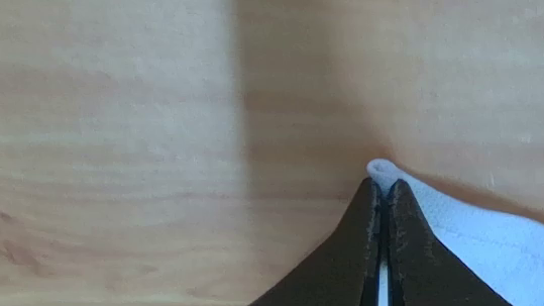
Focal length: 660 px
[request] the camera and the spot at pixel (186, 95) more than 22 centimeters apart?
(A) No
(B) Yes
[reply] (A) No
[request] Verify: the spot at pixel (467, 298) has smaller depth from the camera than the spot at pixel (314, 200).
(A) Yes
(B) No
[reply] (A) Yes
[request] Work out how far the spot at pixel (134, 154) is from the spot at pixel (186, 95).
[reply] 1.8 centimeters.
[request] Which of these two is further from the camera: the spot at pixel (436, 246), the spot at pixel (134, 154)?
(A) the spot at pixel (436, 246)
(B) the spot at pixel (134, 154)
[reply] (B) the spot at pixel (134, 154)
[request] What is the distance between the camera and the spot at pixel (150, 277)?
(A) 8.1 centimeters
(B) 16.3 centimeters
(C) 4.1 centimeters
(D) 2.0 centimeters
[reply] (B) 16.3 centimeters
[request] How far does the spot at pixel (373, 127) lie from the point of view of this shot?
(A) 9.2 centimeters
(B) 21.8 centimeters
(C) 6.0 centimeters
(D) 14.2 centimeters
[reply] (D) 14.2 centimeters
